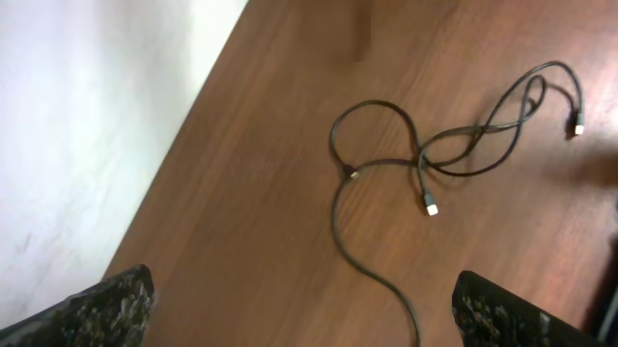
1. which one closer to camera, point (243, 84) or point (57, 202)?
Point (57, 202)
2. Which has more distance from the camera: point (513, 117) or point (257, 90)?
Point (257, 90)
3. So how far away from us is point (285, 198) in this picture? (in centimetres)
Approx. 56.0cm
4. Depth reading at point (392, 266)? (in centimetres)
Approx. 47.8cm
